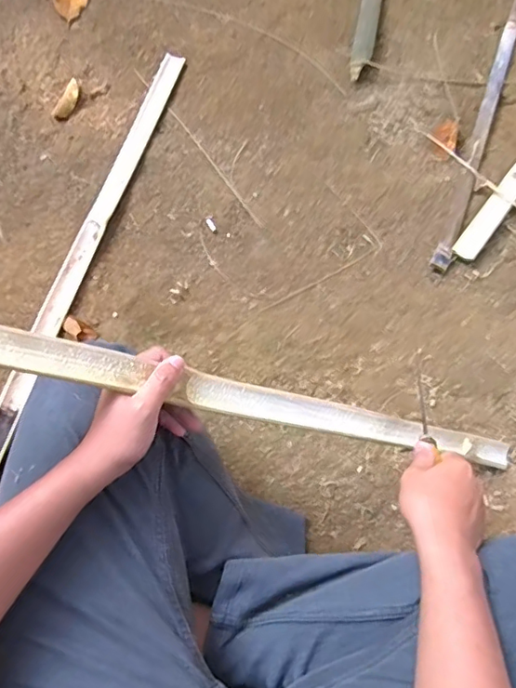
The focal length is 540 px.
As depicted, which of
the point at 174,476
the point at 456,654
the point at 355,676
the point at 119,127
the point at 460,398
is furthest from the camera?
the point at 119,127

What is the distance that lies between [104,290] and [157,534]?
48.0 cm

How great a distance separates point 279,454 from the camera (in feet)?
2.44

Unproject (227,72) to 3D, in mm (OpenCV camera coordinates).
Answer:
(-62, -508, 1083)

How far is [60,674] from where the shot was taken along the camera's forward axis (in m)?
0.41

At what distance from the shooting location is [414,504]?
1.618 ft

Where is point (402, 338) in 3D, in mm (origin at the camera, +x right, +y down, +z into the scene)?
(213, -3, 828)

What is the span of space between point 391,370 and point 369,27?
68.2 centimetres

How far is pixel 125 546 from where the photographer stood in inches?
18.94

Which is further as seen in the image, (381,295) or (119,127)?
(119,127)

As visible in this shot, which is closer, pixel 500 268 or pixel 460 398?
pixel 460 398

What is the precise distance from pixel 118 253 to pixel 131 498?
51.7 cm

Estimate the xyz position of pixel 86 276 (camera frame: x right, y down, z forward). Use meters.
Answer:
(-0.280, -0.105, 0.881)

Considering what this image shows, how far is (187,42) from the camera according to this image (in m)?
1.13

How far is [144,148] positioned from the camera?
3.282 ft

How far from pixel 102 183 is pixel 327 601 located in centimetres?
77.1

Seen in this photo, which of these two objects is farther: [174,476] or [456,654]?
[174,476]

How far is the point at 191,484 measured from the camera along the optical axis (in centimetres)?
55.8

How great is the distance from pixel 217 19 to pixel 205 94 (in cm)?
21.0

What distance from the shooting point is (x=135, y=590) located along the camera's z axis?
1.526ft

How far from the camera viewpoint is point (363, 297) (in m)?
0.87

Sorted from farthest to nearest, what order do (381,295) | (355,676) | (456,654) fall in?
(381,295)
(355,676)
(456,654)

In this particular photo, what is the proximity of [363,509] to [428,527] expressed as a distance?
25.5 cm
